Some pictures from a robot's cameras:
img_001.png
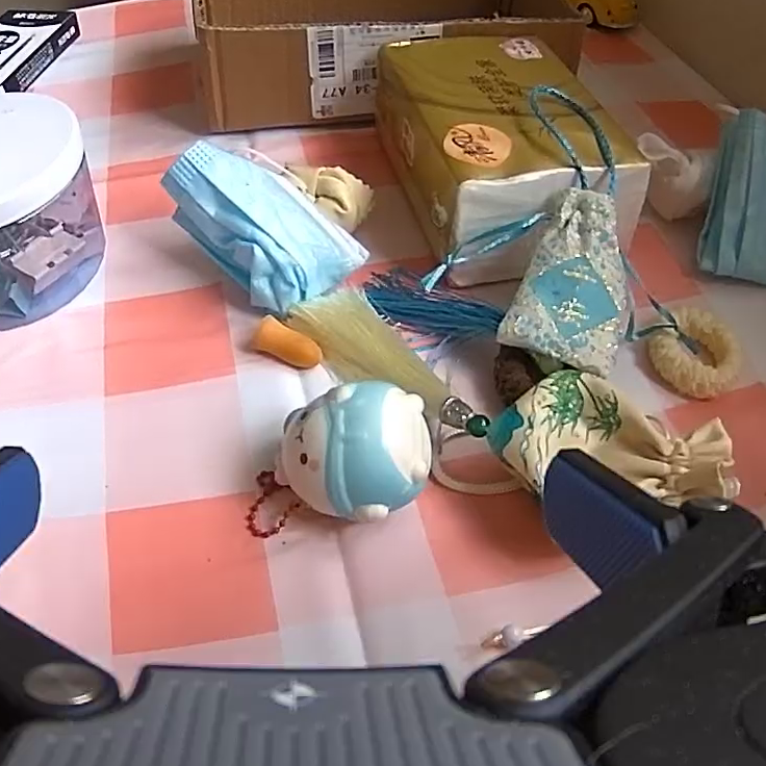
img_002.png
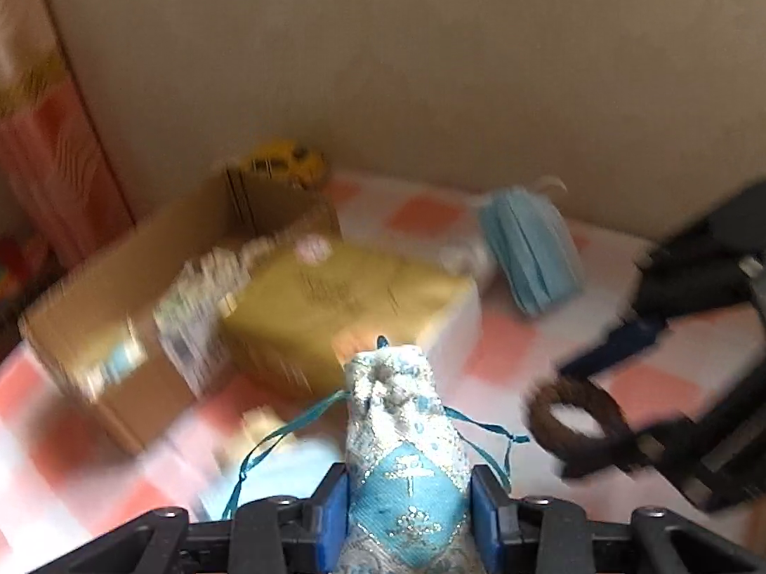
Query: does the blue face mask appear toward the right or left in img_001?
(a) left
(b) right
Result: a
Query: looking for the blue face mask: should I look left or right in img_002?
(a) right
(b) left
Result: a
